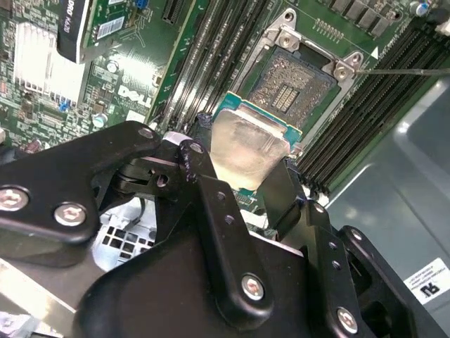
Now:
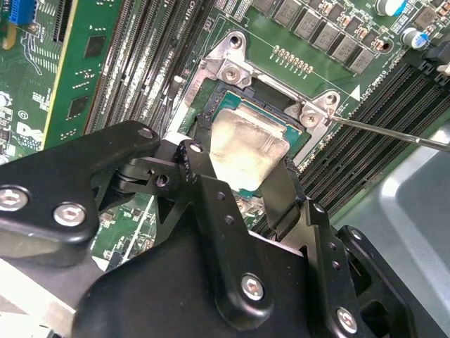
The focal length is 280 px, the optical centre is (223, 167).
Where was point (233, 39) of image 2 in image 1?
[287, 15]
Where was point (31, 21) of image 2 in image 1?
[144, 7]
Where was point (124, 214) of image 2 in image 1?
hidden
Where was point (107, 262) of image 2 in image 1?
hidden
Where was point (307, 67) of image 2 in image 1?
[339, 34]
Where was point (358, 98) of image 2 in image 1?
[377, 57]
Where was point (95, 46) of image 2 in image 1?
[196, 21]
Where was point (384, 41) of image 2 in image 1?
[396, 12]
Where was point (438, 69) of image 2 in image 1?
[435, 29]
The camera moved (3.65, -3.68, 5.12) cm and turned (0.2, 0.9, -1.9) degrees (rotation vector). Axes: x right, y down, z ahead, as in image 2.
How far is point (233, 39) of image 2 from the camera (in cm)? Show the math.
Match in image 1: (287, 15)
Lens distortion: small
Corrected for the turn = (287, 15) rotated by (-0.2, -0.9, 1.9) degrees = (287, 19)
Shift in x = 287 - 233 = 54 px
Pixels from centre = 287 - 223 = 64 px
Depth = (focal length * move right - pixels from centre * move ahead) / shift = (280 * 3.65 - 64 * 5.12) / 54 = (1022 - 327.68) / 54 = 694.32 / 54 = 12.9 cm
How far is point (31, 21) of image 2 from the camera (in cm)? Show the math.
Match in image 1: (144, 7)
Lens distortion: small
Corrected for the turn = (144, 7) rotated by (-0.2, -0.9, 1.9) degrees = (145, 5)
Shift in x = 145 - 31 = 114 px
Pixels from centre = 145 - 223 = -78 px
Depth = (focal length * move right - pixels from centre * move ahead) / shift = (280 * 3.65 - (-78) * 5.12) / 114 = (1022 - (-399.36)) / 114 = 1421.36 / 114 = 12.5 cm
